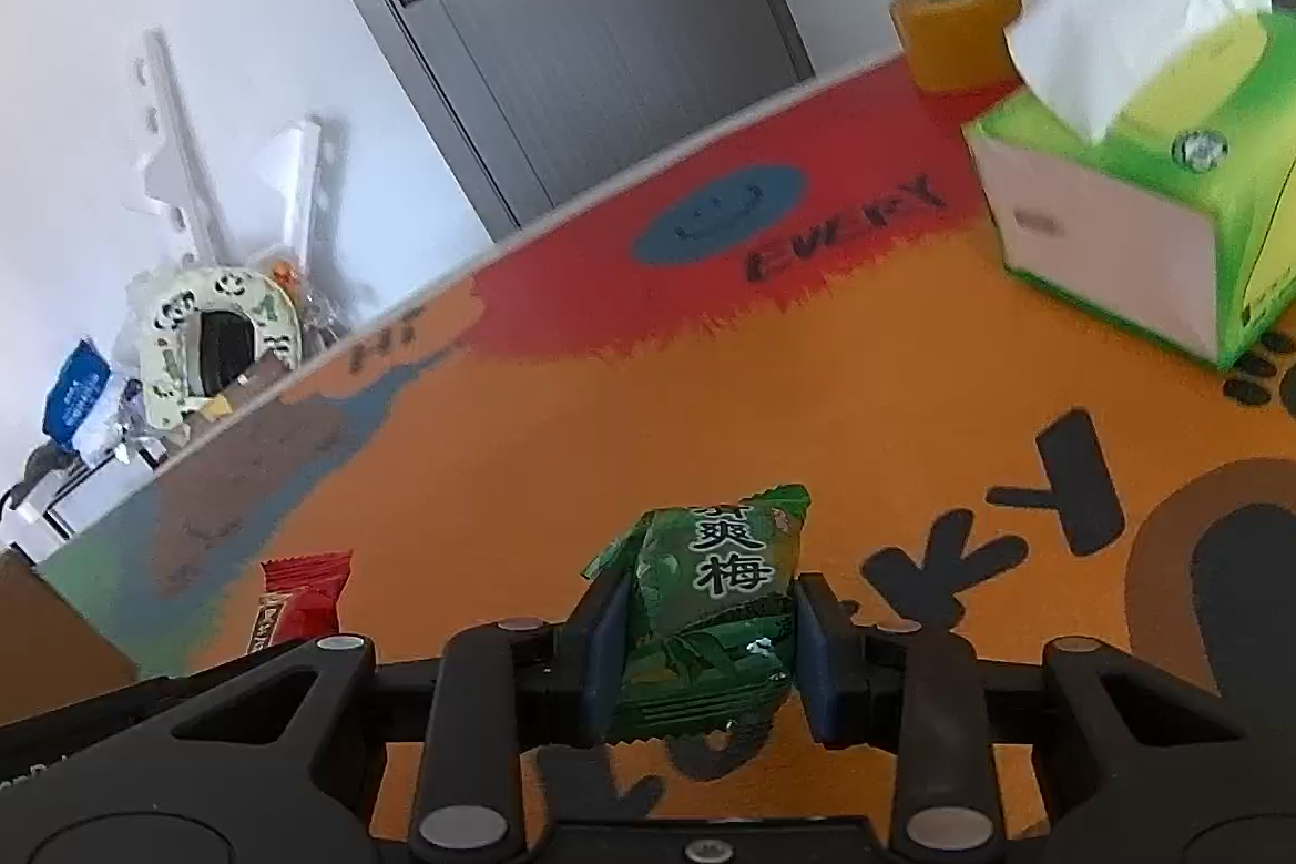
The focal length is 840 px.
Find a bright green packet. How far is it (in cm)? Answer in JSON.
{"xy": [713, 628], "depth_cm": 12.9}
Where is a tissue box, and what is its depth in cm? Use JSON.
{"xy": [1186, 227], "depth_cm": 17.9}
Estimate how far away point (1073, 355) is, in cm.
23.3
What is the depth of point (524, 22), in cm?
167.0
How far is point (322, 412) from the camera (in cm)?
44.1
